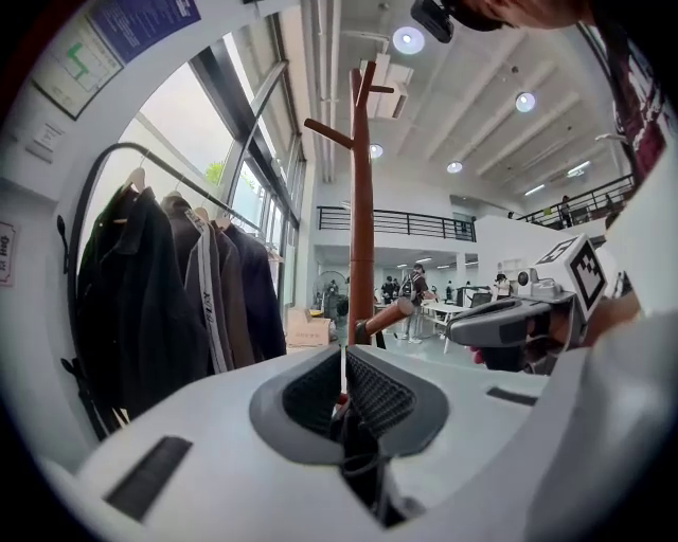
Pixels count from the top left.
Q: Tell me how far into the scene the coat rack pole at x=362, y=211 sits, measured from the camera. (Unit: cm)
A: 20.3
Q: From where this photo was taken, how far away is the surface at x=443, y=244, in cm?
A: 506.7
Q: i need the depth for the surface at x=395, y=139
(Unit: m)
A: 4.014
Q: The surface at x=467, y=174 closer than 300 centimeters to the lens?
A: no
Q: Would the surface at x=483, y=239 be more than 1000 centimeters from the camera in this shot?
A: no
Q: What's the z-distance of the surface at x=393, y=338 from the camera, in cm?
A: 332.3
